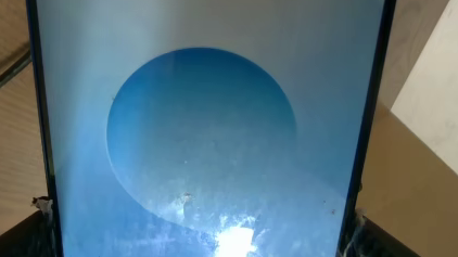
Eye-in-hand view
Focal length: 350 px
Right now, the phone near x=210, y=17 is 5.7 cm from the gripper tips.
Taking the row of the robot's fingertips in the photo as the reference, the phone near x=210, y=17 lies above it.
